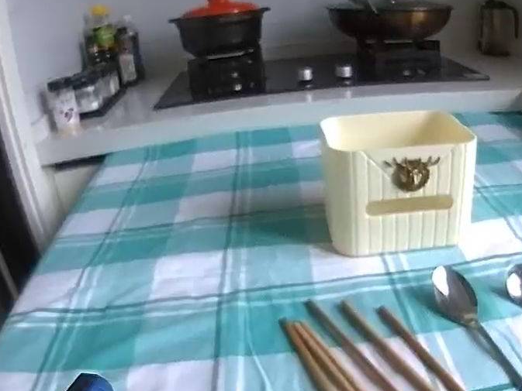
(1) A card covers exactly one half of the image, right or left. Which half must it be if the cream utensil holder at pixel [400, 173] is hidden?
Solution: Right.
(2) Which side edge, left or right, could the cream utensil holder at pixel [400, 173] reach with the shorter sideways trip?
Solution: Right.
